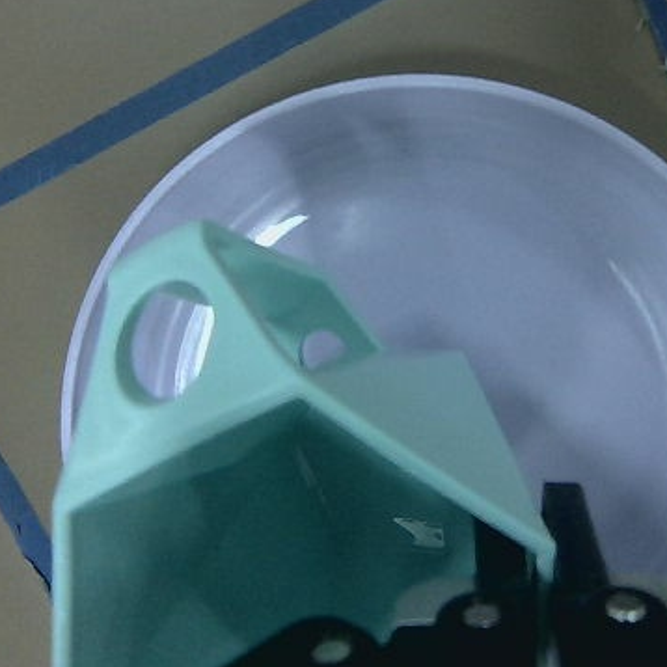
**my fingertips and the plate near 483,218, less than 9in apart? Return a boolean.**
true

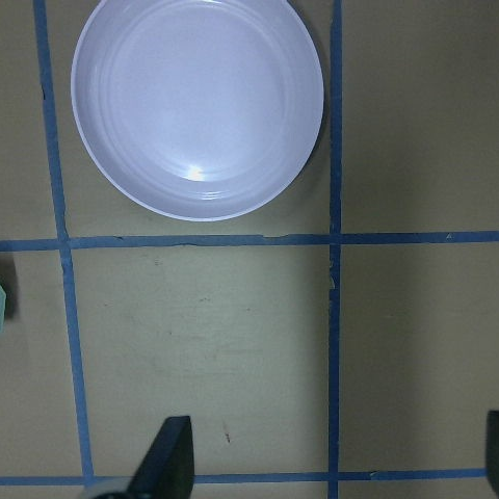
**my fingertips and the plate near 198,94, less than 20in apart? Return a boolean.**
true

